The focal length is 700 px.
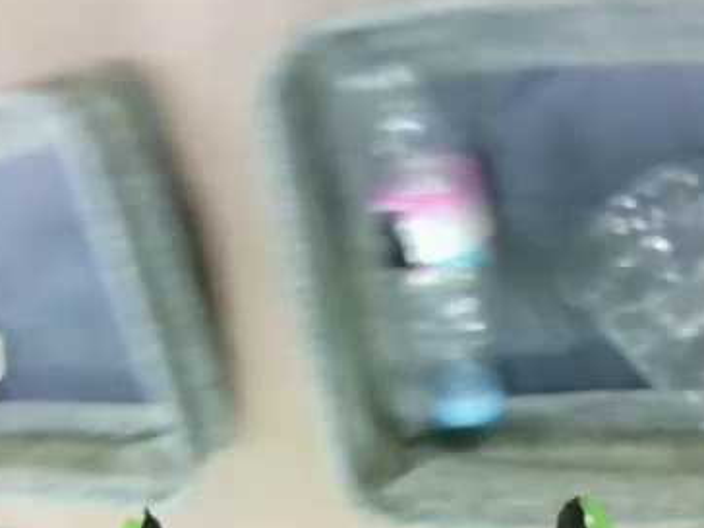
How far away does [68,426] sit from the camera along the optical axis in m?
0.42

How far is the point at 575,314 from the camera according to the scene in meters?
0.34

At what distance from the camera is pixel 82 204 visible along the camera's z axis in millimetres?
366

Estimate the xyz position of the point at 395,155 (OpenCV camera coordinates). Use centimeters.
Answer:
(2.0, -5.0, 32.1)

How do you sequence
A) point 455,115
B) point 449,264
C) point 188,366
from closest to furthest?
1. point 449,264
2. point 455,115
3. point 188,366

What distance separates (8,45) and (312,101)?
189 mm

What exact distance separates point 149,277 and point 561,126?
7.75 inches

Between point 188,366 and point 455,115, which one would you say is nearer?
point 455,115

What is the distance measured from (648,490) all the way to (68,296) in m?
0.33

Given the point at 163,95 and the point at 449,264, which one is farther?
the point at 163,95

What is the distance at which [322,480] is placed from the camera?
0.41 metres

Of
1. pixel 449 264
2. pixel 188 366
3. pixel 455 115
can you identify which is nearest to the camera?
pixel 449 264

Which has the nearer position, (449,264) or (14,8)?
(449,264)

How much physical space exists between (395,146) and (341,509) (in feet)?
0.73

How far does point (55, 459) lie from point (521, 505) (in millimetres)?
271

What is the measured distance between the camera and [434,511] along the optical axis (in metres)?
0.31

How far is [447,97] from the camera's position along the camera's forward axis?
12.29 inches

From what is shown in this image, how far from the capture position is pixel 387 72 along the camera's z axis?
1.014 ft

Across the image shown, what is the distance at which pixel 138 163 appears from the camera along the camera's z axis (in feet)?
1.00

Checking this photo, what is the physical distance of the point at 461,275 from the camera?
28.6 centimetres

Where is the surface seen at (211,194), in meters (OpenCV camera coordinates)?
(-0.071, -0.036, 0.358)

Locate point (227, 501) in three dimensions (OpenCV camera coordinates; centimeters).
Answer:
(-7.9, 15.0, 42.8)

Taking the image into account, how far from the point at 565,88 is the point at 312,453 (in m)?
0.24
